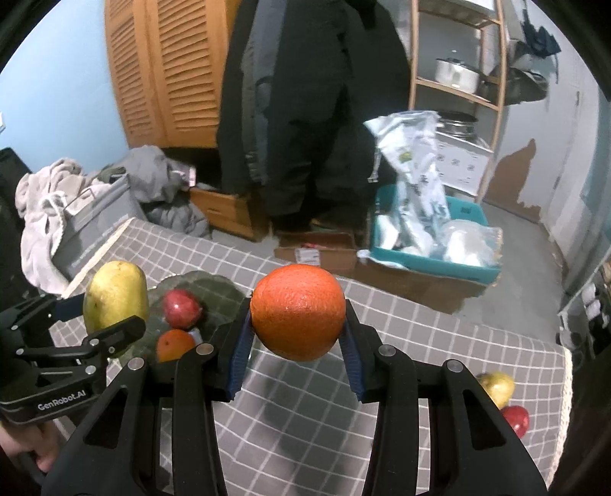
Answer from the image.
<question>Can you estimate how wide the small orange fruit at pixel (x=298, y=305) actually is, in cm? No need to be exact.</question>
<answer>4 cm.</answer>
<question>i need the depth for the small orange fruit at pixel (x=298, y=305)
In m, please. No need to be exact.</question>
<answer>0.09 m.</answer>
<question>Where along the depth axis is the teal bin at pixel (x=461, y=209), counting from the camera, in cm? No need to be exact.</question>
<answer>59 cm.</answer>
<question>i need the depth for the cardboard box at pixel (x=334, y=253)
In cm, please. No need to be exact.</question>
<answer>75 cm.</answer>
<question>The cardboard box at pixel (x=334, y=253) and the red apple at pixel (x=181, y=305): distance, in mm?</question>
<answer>521 mm.</answer>
